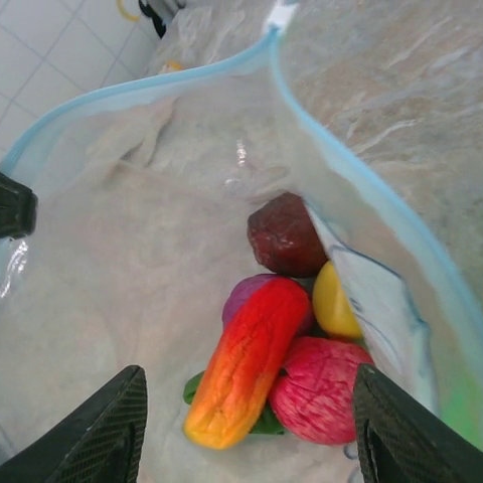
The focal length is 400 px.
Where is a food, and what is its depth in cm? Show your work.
Position in the image: (282, 235)
Edge pixels: (267, 203), (299, 276)
Span in the image = √((299 − 267)² + (276 − 203)²) = 80 px
Real span ≈ 6.6 cm
Distance = focal length × real span / span in the image = 400 × 6.6 / 80 = 33.0 cm
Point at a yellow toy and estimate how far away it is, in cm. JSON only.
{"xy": [333, 314], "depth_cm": 27.8}
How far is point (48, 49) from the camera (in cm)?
62.2
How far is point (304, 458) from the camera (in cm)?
30.2
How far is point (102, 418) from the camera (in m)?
0.069
